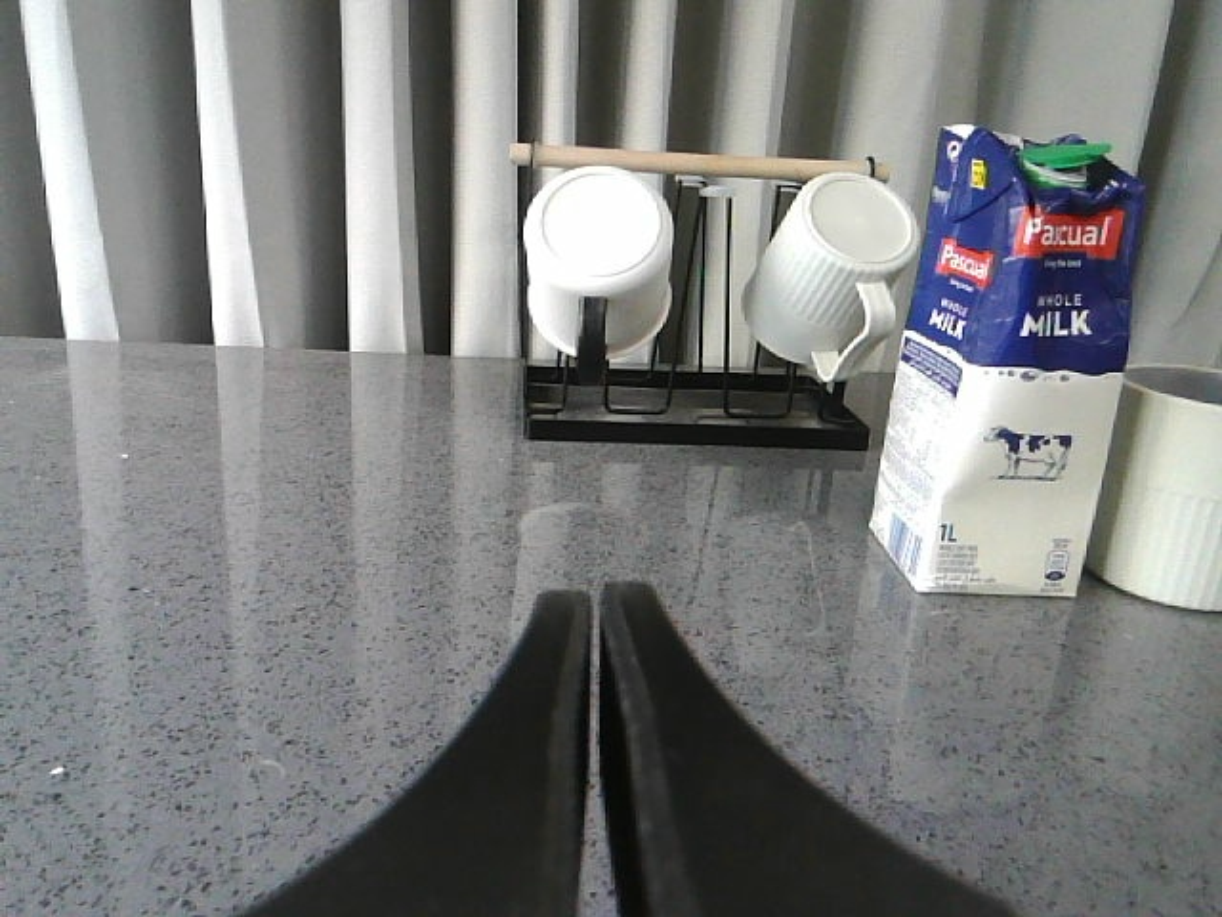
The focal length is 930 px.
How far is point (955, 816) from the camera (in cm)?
29.8
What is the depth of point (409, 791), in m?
0.071
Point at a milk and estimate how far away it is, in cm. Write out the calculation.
Pixel: (1009, 363)
Edges: (969, 593), (1053, 140)
Size in pixels = sqrt((1053 - 969)**2 + (593 - 140)**2) = 461 px
Actual size ~ 20.0 cm
Depth = focal length * actual size / size in pixels = 930 * 20.0 / 461 = 40.3 cm
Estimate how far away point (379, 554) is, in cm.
44.2
